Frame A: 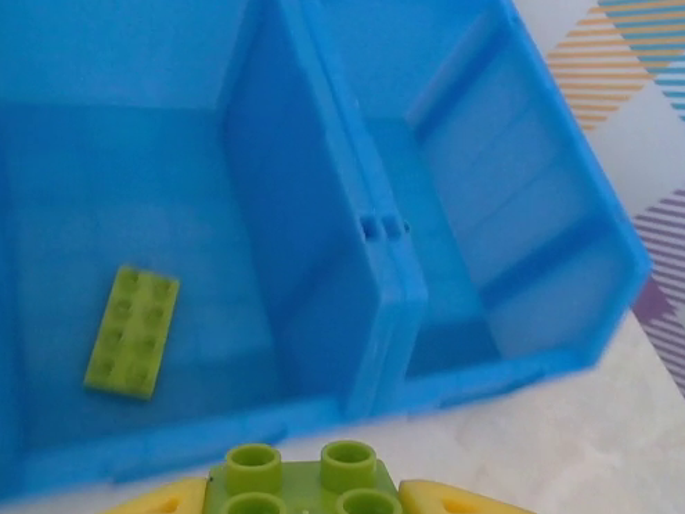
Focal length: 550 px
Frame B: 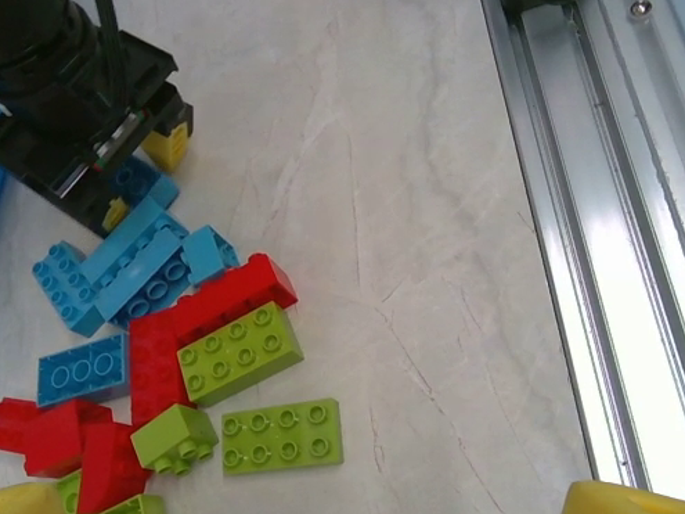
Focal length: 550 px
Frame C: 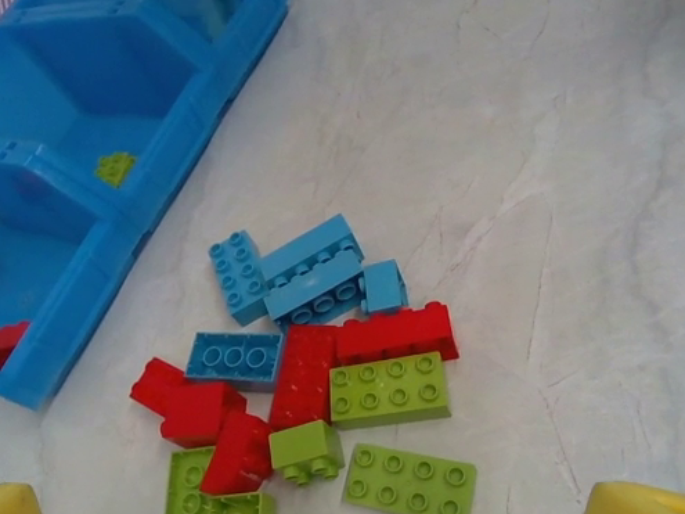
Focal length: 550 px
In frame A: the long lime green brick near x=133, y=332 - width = 3.3 cm
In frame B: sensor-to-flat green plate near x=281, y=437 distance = 27.6 cm
